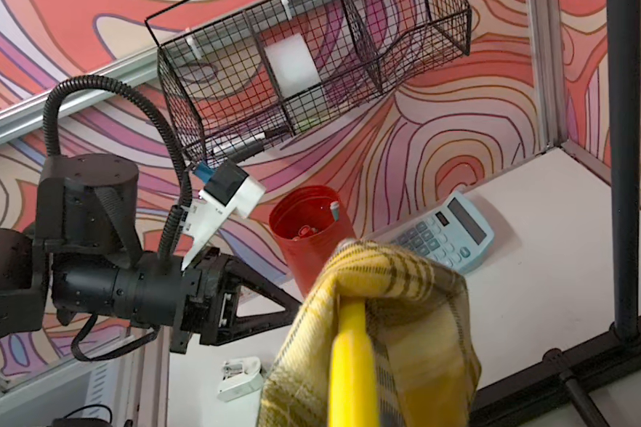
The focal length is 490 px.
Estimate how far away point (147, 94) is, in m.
0.649
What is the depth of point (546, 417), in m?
0.518
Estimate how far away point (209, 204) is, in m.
0.427
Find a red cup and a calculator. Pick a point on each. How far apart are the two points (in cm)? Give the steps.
Red cup: pixel (314, 238), depth ≈ 62.1 cm
Calculator: pixel (455, 234), depth ≈ 72.4 cm
Difference across the image ≈ 19.8 cm
Depth difference = 72.4 − 62.1 = 10.3 cm
Straight-line distance = √(difference across the image² + depth difference²) = √(19.8² + 10.3²) = 22.3 cm
